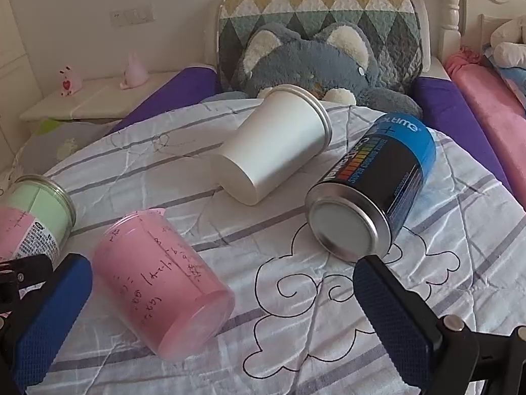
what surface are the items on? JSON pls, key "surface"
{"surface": "white fabric with grey stripes and dark curly line drawings"}
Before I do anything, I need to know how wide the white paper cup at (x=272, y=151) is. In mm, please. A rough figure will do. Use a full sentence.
For the white paper cup at (x=272, y=151), the width is 59 millimeters.
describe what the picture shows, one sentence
Several drink containers, including a pink cup, a white cup and a black and blue can, are tipped over on a striped white cloth in front of a gripper, with a big stuffed animal in the background.
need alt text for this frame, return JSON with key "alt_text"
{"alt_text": "Gripper view of a white cup, a pink cup and two cans lying on a patterned cloth, with a grey plush toy behind"}
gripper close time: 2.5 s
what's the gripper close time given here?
2.5 s
